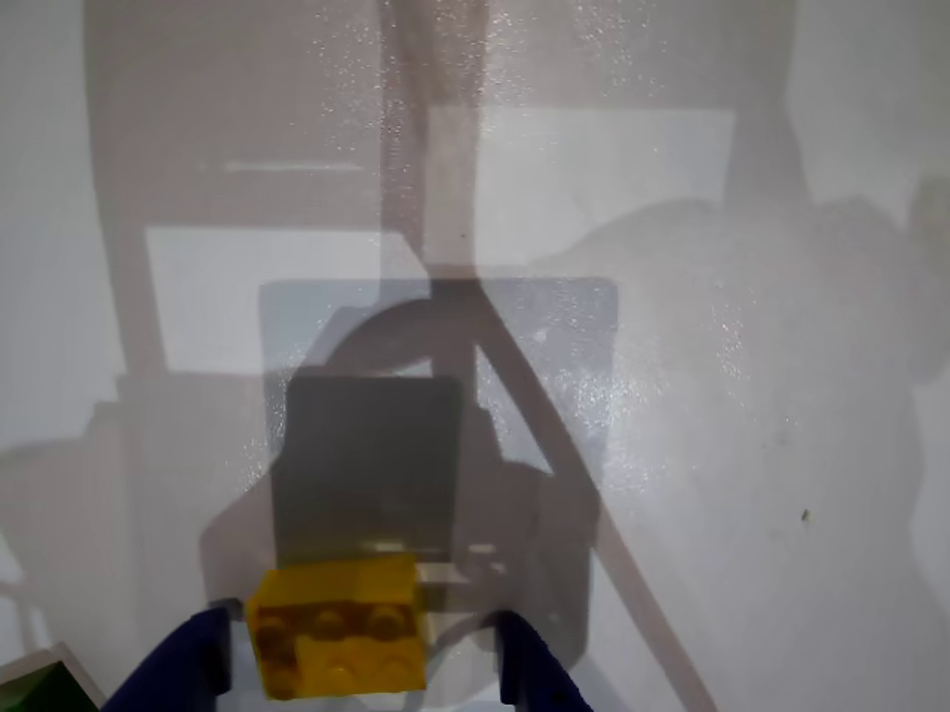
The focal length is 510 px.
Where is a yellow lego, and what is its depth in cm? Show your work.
Location: (337, 626)
Edge pixels: (252, 636), (423, 621)
Apparent size = sqrt((423 - 252)**2 + (636 - 621)**2) = 172 px
Actual size ~ 2.7 cm
Depth = focal length * actual size / apparent size = 510 * 2.7 / 172 = 8.0 cm
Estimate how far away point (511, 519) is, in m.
0.091
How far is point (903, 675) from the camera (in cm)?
9.8
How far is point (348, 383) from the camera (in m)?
0.084
